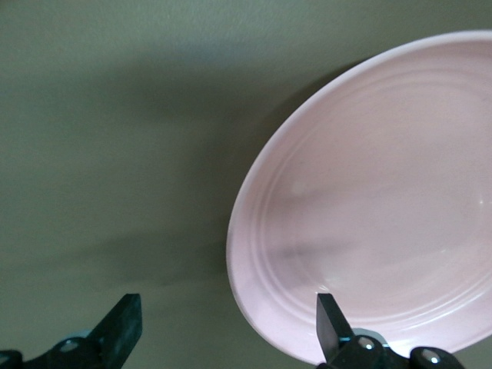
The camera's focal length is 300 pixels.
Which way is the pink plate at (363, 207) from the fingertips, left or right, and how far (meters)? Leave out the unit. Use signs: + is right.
+0.074
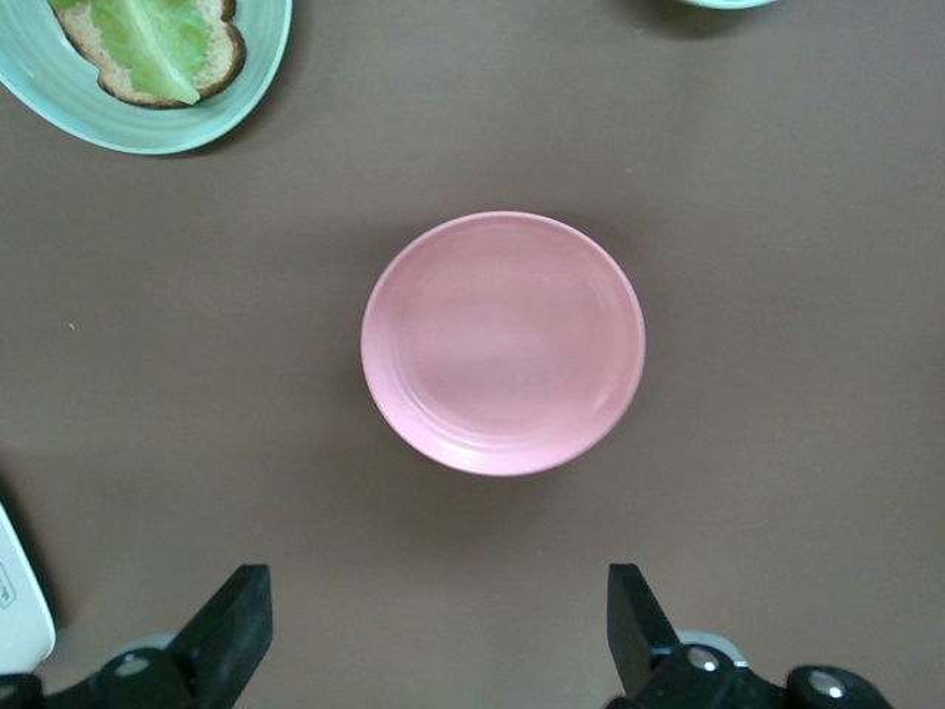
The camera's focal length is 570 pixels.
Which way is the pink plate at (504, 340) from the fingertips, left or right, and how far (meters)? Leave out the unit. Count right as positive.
+0.030
